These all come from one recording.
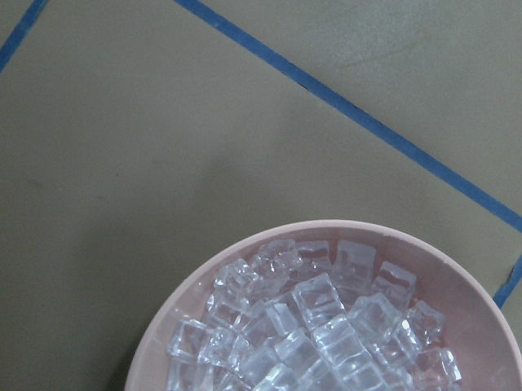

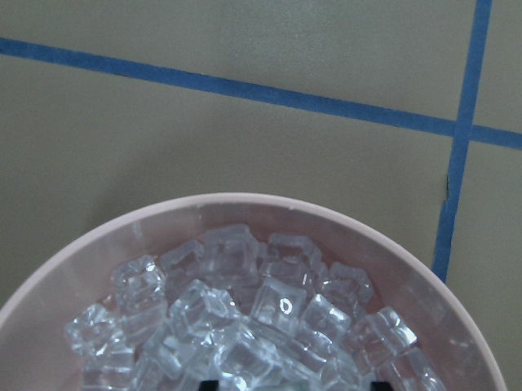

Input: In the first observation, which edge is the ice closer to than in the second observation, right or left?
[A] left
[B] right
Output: B
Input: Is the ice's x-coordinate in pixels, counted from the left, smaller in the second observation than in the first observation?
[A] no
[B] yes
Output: B
